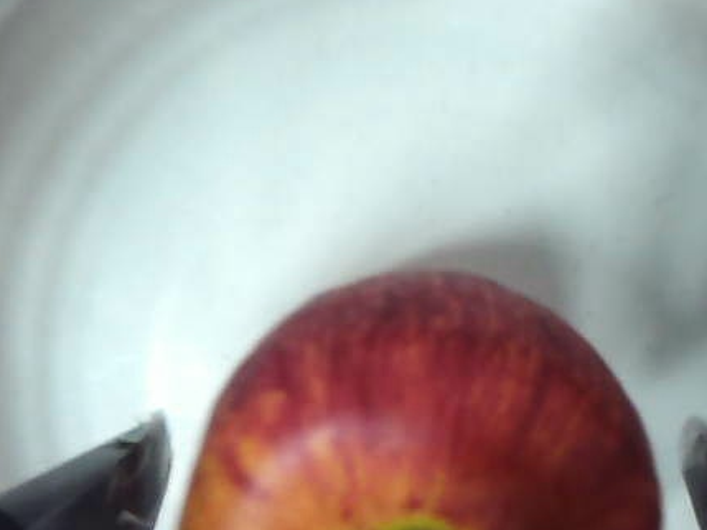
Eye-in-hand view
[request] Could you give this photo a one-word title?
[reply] Apple
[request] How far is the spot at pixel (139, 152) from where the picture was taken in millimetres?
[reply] 153
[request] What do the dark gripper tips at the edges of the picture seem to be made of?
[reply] Dark plastic or rubber, it seems
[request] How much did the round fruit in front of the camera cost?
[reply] I can't tell its price from the photo.
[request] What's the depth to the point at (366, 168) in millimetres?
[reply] 151
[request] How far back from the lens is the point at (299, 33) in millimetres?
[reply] 147
